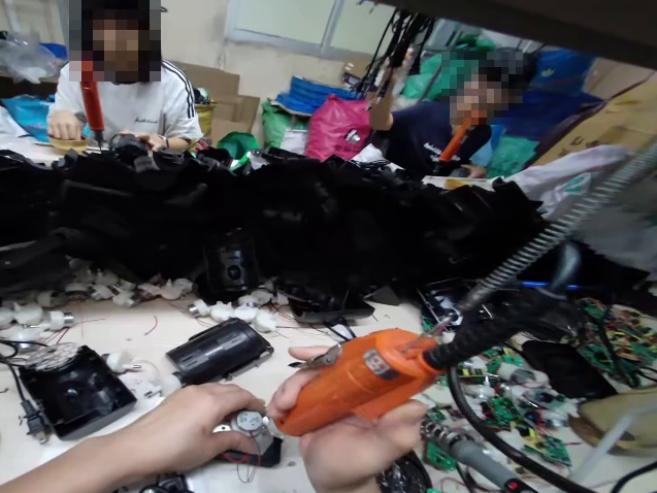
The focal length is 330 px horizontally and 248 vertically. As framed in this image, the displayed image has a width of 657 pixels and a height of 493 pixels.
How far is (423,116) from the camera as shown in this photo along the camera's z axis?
153.3 cm

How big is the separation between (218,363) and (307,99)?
2.72m

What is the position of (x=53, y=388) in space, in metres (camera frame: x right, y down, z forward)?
(-0.295, 0.204, 0.267)

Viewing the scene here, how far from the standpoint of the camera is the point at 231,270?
1.638 ft

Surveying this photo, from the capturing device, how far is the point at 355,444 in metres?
0.17

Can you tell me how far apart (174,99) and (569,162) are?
1.22m

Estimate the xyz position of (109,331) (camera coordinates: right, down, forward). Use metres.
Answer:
(-0.280, 0.144, 0.352)

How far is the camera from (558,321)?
67.5 cm

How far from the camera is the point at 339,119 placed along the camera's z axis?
90.95 inches

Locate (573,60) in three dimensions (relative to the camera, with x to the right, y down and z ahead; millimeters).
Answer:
(1403, -1435, 2731)

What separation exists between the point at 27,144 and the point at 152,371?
956mm

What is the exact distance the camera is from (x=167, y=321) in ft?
1.33

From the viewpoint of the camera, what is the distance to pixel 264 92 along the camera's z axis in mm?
2773

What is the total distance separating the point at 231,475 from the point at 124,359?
0.20 meters

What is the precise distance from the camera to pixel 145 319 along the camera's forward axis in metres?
0.39

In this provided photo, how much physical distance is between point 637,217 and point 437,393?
80.5 cm

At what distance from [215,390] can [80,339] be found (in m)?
0.22

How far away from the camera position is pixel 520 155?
3.31m
